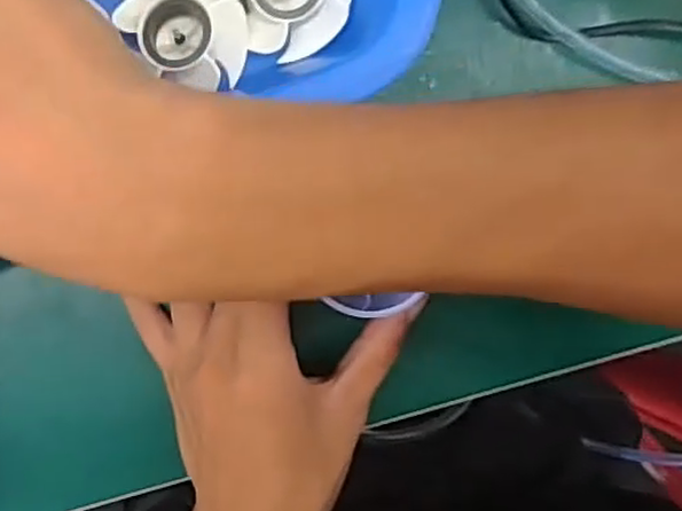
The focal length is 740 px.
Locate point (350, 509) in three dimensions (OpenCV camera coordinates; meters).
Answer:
(0.003, 0.155, 0.456)

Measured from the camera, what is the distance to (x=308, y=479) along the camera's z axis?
0.295m

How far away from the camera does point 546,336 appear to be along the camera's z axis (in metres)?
0.376

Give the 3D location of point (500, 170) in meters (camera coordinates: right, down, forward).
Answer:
(0.035, -0.019, 0.190)

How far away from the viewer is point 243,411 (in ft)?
0.926

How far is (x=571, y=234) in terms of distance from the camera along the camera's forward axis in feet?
0.640

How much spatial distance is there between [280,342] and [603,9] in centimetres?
20.1

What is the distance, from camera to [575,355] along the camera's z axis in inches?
14.69

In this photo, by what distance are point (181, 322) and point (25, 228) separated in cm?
13.9

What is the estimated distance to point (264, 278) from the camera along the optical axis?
0.182m

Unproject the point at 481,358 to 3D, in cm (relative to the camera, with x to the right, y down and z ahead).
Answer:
(6.2, 5.0, 37.5)

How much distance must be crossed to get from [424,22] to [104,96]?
0.118 m

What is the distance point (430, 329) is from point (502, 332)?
0.033 meters

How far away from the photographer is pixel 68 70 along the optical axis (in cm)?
16.2

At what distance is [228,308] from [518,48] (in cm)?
16.9

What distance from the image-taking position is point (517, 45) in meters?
0.350

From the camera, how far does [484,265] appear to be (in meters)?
0.194

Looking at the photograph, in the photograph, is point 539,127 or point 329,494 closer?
point 539,127

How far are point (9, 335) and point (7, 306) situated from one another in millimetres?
14
